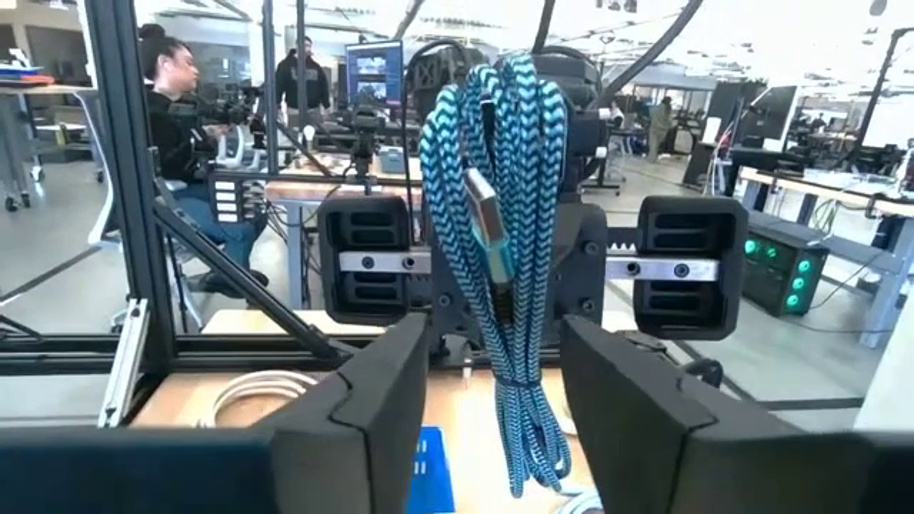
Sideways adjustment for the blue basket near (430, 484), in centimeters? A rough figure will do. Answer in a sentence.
Laterally, the blue basket near (430, 484) lies away from the gripper tips by 4 centimeters left.
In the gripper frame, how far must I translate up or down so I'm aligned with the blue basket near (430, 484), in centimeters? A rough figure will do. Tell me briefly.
It's 30 centimeters down.
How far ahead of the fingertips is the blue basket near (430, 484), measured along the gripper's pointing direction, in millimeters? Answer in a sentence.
Only counting the approach direction, the blue basket near (430, 484) is forward of the fingertip plane by 238 millimeters.
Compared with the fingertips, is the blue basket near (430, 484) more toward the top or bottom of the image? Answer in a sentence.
The blue basket near (430, 484) is closer to the bottom edge than the fingertips.
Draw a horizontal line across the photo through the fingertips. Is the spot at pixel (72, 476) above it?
No.
